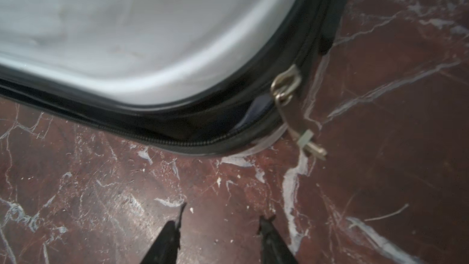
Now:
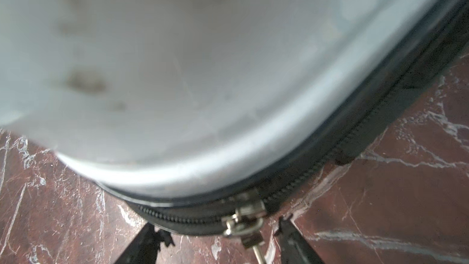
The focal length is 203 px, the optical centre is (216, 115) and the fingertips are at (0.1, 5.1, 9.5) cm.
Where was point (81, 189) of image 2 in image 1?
[109, 210]
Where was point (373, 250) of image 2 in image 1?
[371, 102]
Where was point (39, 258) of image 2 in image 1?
out of view
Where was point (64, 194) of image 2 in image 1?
[94, 224]
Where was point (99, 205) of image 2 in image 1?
[136, 210]
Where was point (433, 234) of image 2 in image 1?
[402, 68]
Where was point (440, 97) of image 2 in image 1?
out of view
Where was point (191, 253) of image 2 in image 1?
[241, 191]
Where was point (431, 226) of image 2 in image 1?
[398, 64]
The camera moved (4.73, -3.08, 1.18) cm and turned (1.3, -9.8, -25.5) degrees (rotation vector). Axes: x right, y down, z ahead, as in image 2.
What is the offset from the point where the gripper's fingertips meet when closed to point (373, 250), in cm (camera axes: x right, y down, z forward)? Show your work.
In image 1: (371, 102)
Lens distortion: small, but non-square pixels can throw off triangulation
Depth by eye ≈ 15.0 cm
Right of the camera ≈ 11.6 cm
Down from the camera ≈ 9.4 cm
Offset = (right, down, depth) - fingertips = (11.6, 9.4, 15.0) - (0.1, 5.1, 9.5) = (11.5, 4.3, 5.5) cm
Between the fingers? no
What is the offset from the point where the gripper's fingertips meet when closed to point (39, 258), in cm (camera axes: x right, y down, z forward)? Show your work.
In image 1: out of view, so can't triangulate
Depth by eye ≈ 23.3 cm
Right of the camera ≈ -20.4 cm
Down from the camera ≈ 15.4 cm
Offset = (right, down, depth) - fingertips = (-20.4, 15.4, 23.3) - (0.1, 5.1, 9.5) = (-20.5, 10.3, 13.8) cm
Between the fingers? no
